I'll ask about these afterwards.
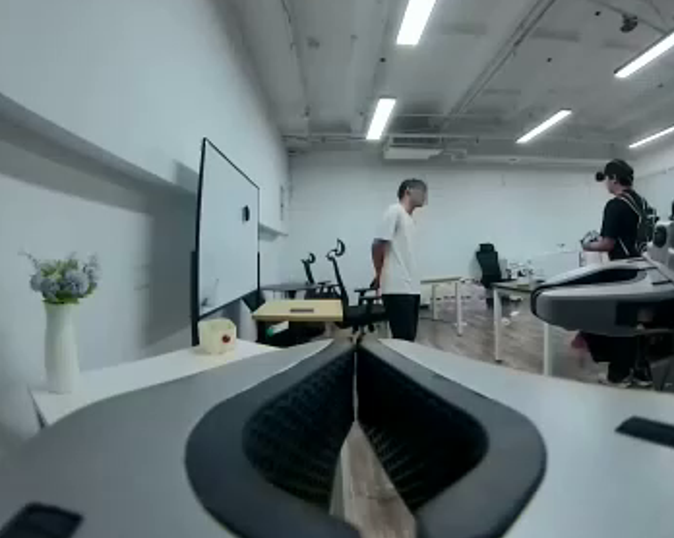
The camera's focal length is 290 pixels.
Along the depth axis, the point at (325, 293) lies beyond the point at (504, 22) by eight feet.
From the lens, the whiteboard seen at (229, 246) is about six feet away.
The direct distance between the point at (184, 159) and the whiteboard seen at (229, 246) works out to two feet.
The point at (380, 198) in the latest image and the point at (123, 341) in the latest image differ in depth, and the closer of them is the point at (123, 341) in the latest image.
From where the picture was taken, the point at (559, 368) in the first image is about six feet away.
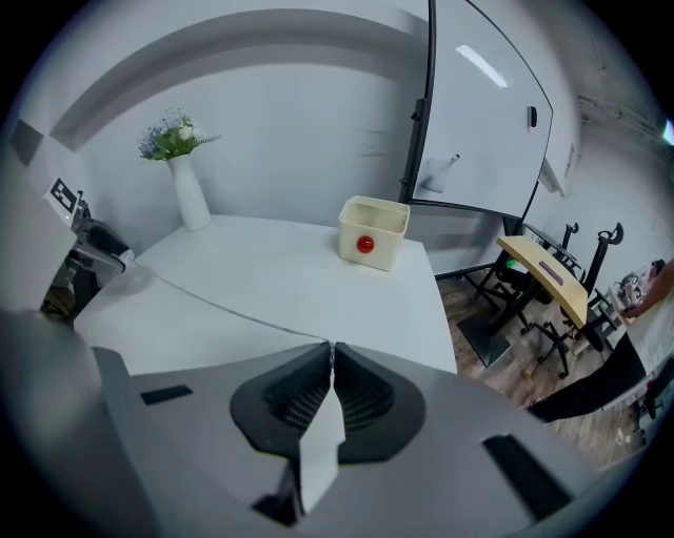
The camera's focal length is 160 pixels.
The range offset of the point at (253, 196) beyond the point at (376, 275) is one foot.
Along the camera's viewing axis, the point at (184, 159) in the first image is five feet out.
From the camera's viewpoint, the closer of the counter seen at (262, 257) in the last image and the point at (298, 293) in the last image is the point at (298, 293) in the last image.
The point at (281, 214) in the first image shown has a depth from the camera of fifteen feet.
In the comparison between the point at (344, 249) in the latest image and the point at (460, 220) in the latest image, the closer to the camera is the point at (344, 249) in the latest image.
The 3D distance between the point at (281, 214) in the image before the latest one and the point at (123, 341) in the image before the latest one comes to twelve feet.
